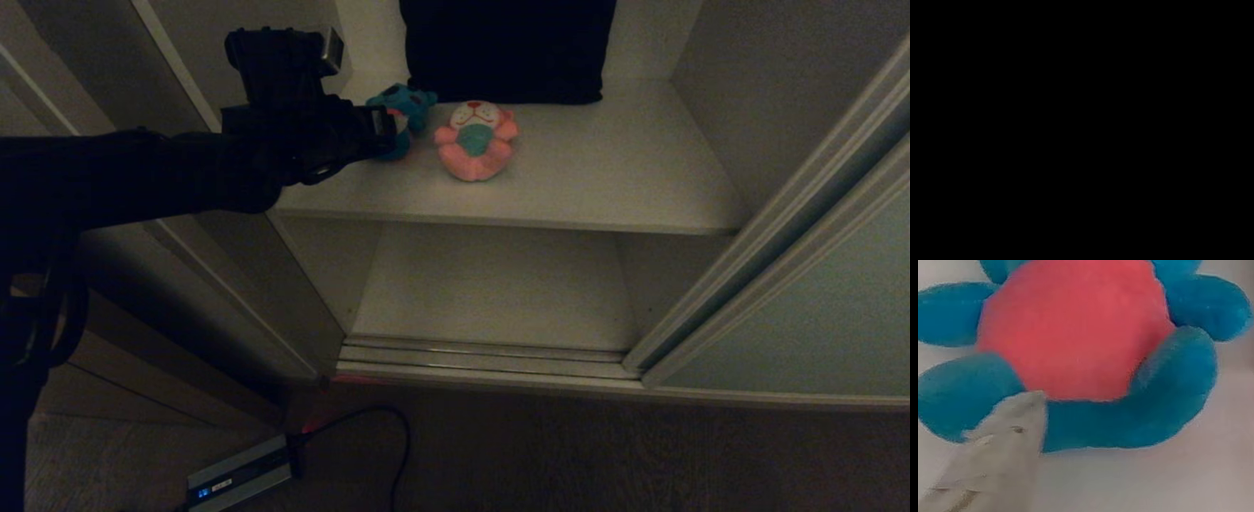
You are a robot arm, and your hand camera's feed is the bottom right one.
Which is farther away in this picture, the spot at pixel (927, 278) or the blue toy located at (1084, 299)? Reply in plain English. the spot at pixel (927, 278)
How far back from the lens is the spot at pixel (1013, 281)? A rough figure will do. Reply in plain English. I'd estimate 23 cm.
Estimate the distance from the camera to the spot at pixel (1193, 286). A rough figure will do. Reply in plain English. Depth: 24 cm.
Check whether the distance from the camera to the spot at pixel (930, 327) is below 61 cm. Write 1 for yes and 0 for no. 1
The spot at pixel (1150, 380) is less than 46 cm from camera, true? Write 1 for yes and 0 for no. 1
How much distance separates the camera from the spot at pixel (950, 279)? A rough figure will do. Reply in plain English. I'd say 31 cm.
depth from camera for the spot at pixel (966, 298)
A rough figure will do. Reply in plain English. About 24 cm.
